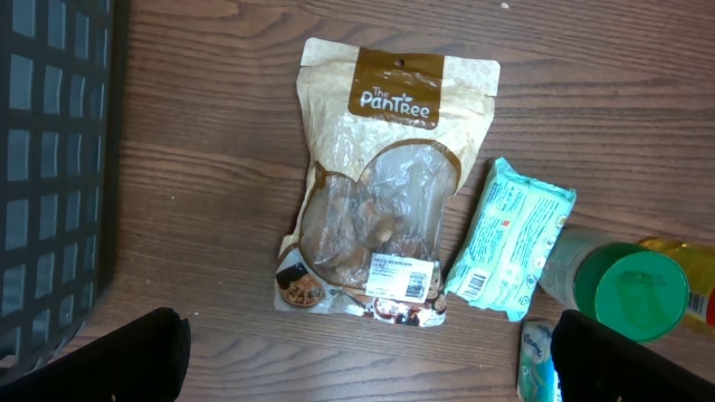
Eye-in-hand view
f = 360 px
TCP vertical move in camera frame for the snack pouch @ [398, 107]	up
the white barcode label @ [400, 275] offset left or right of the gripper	right 1.3 inches
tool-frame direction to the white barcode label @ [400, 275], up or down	down
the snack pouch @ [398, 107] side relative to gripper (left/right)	right
